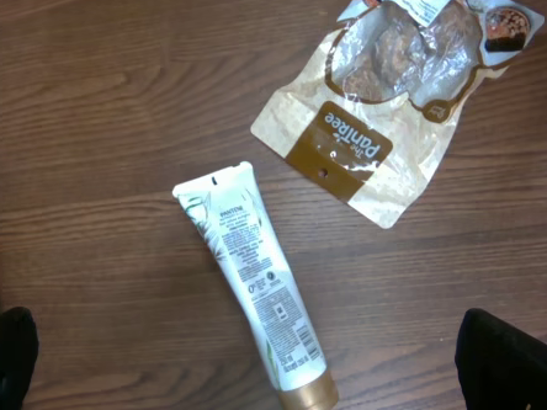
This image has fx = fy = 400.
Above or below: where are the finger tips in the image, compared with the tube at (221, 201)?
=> Below
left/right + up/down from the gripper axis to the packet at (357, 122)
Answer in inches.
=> 4.1 inches to the right, 1.2 inches down
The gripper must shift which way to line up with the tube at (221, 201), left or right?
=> Left
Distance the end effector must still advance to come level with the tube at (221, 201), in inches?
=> 9.3 inches
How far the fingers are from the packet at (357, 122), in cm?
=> 29.6 centimeters
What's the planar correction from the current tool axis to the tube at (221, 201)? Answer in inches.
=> 0.7 inches to the left, 3.5 inches down
